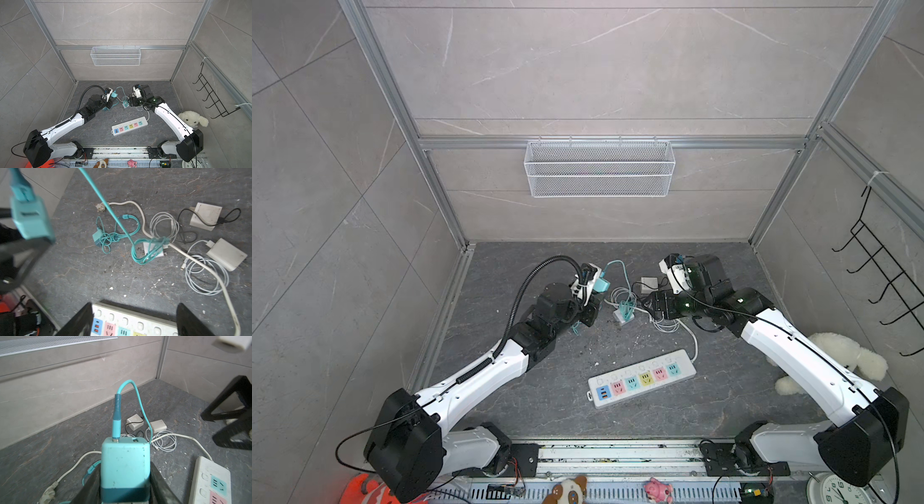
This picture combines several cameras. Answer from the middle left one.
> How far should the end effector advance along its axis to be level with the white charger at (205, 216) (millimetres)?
I'd say 208mm.
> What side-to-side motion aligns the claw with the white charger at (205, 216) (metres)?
From here, 0.180m to the right.
